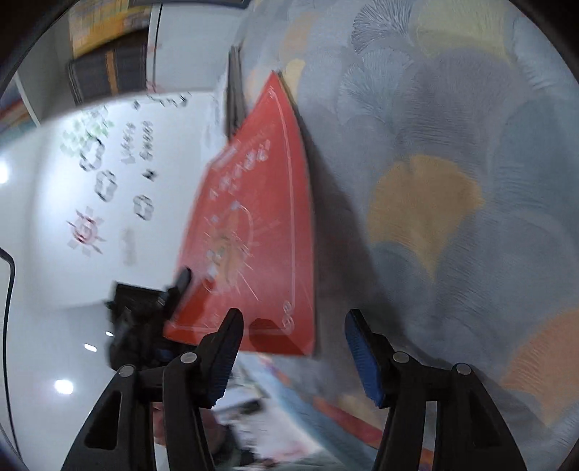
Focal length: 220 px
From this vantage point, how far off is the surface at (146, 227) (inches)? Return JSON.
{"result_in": 53.0}
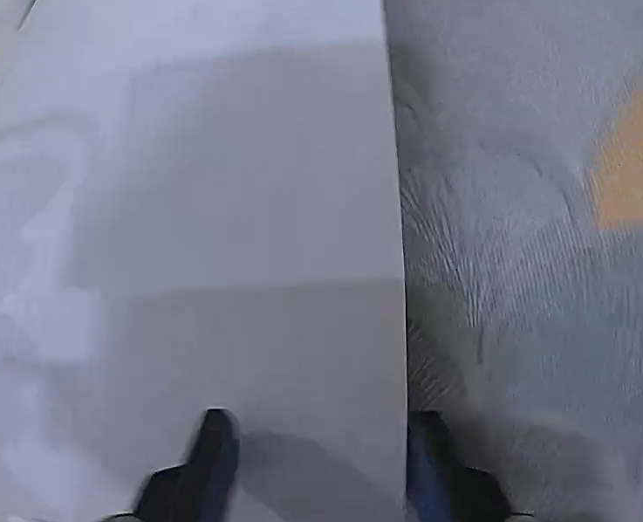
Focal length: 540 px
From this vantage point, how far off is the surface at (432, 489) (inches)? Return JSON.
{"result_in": 3.5}
